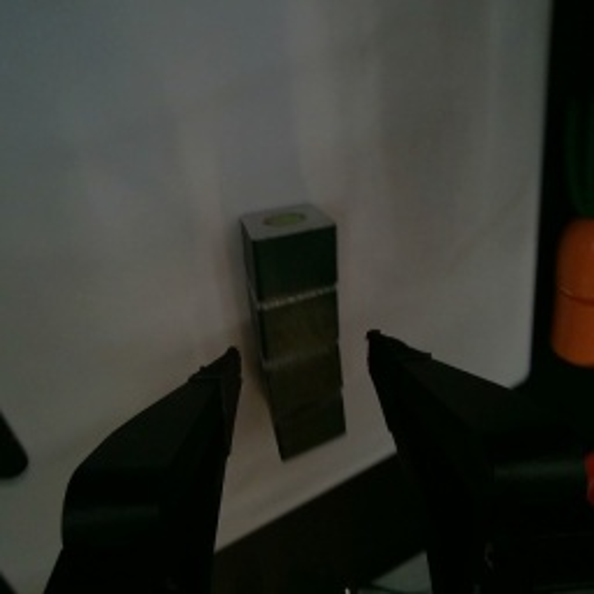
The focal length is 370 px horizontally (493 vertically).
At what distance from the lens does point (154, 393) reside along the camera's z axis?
0.677 feet

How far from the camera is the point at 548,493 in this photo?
72 millimetres

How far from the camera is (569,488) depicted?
7.2 cm

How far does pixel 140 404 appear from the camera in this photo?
0.677ft

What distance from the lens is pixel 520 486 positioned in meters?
0.07
